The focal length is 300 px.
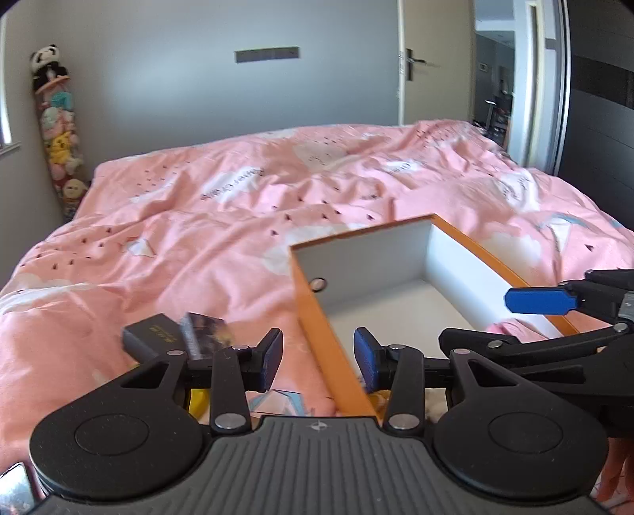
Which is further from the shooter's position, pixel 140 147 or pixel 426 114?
pixel 426 114

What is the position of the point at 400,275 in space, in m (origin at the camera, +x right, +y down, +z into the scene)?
(0.118, 0.015, 0.416)

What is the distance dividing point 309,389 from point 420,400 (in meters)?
0.25

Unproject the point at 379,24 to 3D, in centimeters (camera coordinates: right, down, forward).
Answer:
(40.7, -160.7, 145.8)

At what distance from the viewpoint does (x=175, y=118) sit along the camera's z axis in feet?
5.01

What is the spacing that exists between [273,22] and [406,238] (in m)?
1.78

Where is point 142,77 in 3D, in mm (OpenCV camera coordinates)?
(-1086, -1158, 1303)

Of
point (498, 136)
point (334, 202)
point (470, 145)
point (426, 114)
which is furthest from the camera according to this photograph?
point (498, 136)

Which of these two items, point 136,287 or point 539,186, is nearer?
point 136,287

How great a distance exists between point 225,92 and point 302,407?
1820 mm

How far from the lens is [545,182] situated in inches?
22.62

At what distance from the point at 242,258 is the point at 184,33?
5.700ft

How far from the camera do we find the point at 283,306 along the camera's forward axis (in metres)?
0.39

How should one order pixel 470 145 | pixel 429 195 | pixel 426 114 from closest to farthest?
pixel 429 195
pixel 470 145
pixel 426 114

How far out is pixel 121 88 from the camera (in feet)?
4.23

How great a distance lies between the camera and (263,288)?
404mm

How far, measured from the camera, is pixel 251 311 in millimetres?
374

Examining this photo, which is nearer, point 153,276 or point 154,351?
point 154,351

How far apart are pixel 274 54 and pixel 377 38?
27.50 inches

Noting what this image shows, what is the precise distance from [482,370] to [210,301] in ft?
1.19

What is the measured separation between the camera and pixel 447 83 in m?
1.73

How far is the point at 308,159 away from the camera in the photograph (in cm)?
84.2

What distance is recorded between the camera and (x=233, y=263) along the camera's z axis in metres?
0.44
